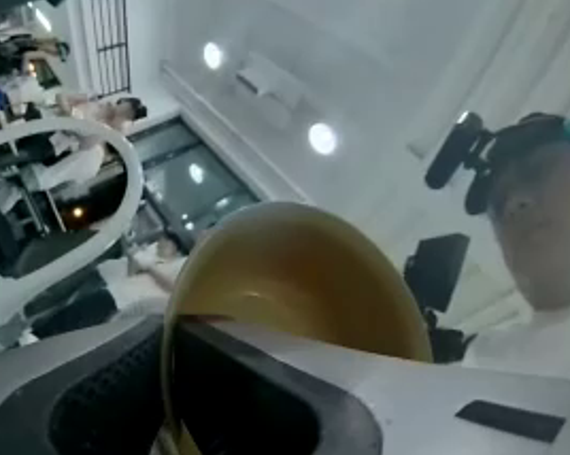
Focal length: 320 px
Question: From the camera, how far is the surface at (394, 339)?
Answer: 16.6 cm.

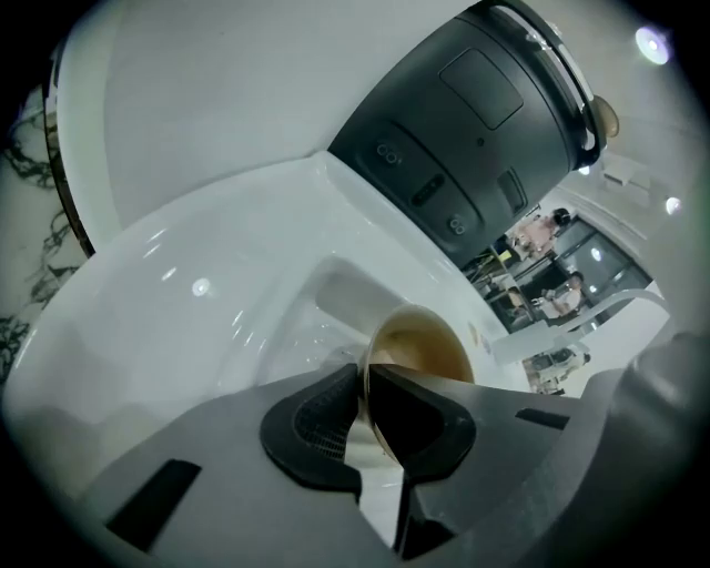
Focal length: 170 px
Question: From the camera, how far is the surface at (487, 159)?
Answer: 25.5 cm.

